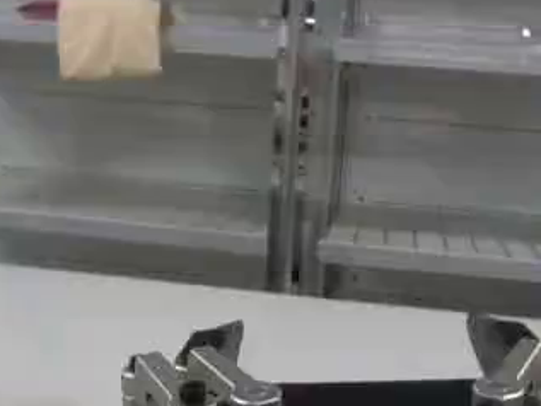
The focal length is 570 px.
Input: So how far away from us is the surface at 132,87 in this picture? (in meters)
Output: It's about 1.488 m away.
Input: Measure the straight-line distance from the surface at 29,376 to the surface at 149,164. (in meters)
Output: ~1.119 m
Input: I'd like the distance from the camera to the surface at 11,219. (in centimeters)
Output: Maybe 118.6 cm.
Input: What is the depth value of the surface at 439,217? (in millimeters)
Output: Close to 1286 mm.
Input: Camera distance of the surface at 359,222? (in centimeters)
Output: Its depth is about 120.5 cm.
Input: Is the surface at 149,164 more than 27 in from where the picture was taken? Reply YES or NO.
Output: YES
